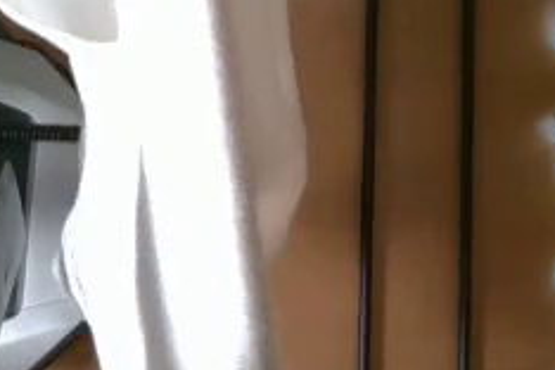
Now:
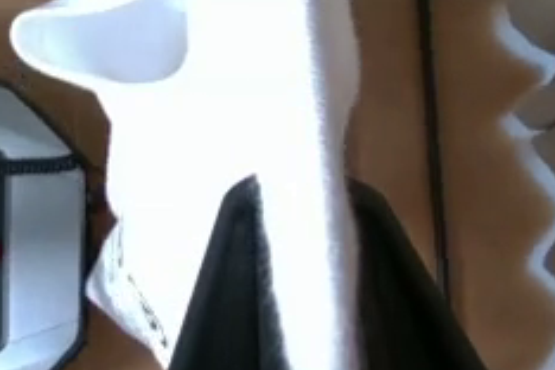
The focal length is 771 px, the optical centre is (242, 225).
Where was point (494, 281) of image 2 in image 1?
[517, 288]
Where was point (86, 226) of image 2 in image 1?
hidden
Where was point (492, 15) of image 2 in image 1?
[542, 15]
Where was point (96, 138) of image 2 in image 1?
hidden
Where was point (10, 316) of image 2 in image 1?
[25, 283]
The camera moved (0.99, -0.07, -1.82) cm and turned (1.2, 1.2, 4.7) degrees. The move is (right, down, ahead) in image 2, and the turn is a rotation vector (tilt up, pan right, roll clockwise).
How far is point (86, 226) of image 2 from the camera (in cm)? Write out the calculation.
Match in image 1: hidden, so can't triangulate
Depth ≈ 100.5 cm
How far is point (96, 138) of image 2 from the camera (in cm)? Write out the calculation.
Match in image 1: hidden, so can't triangulate
Depth ≈ 120.3 cm
